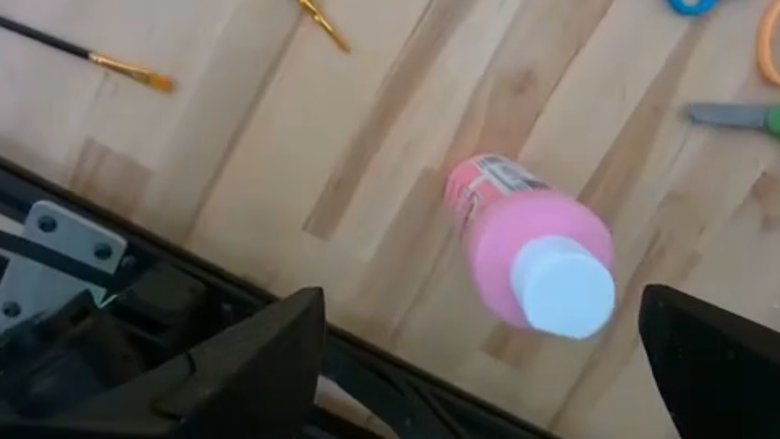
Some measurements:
Looking down the gripper's axis, the fingertips are behind the pink bottle by 5.6 cm.
In the plane at right angles to the fingers, the tool must move to align with the thin black paintbrush seen at (137, 73) by 17.2 cm to the left and 3.1 cm up.
The fingertips would draw even with the thin black paintbrush seen at (137, 73) after a forward move of 19.3 cm.
Lining my fingers up with the white cap takes a sideways move of 2.6 cm to the right.
Measured left/right from the fingertips, the pink bottle sits 2.2 cm to the right.
